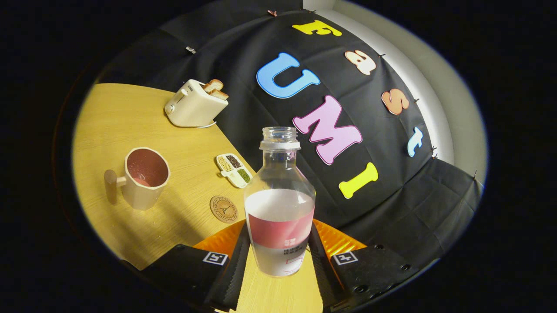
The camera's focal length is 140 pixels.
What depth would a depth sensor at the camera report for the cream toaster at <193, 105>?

14.4 in.

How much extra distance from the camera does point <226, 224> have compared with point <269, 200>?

8.0 in.

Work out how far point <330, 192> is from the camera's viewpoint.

30.9 in.

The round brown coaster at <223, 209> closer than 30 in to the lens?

Yes.

